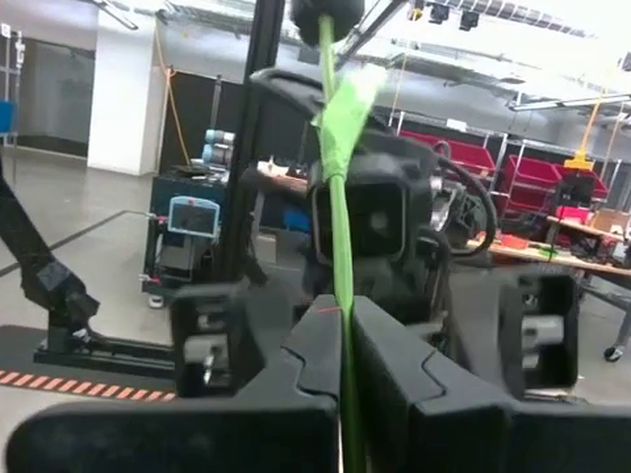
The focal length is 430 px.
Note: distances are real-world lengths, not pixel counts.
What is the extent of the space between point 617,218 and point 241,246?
3.981 m

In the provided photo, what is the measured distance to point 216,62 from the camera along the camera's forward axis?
508.5 cm

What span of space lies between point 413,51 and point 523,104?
1436 mm

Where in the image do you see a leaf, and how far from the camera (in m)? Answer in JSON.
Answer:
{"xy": [349, 107], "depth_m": 0.130}

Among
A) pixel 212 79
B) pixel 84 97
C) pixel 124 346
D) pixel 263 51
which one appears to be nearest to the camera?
pixel 263 51

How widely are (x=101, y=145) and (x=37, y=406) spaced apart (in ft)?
14.557

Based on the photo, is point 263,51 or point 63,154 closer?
point 263,51

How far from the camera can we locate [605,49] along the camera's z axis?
4.608 meters

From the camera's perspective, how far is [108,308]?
8.553ft

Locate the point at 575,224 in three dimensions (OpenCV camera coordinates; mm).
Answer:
(2372, -114, 3936)

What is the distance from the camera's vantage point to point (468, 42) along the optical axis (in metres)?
4.664

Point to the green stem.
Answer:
(342, 250)

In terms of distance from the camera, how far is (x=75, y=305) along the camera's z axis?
65.0 cm

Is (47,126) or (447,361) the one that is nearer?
(447,361)

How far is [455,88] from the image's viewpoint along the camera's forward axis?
4.908 metres

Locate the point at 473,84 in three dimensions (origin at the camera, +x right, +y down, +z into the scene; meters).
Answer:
(1.805, -1.734, 4.901)

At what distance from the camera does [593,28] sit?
13.777 ft

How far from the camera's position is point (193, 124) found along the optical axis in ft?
14.830

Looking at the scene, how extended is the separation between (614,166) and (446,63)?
7.569 feet
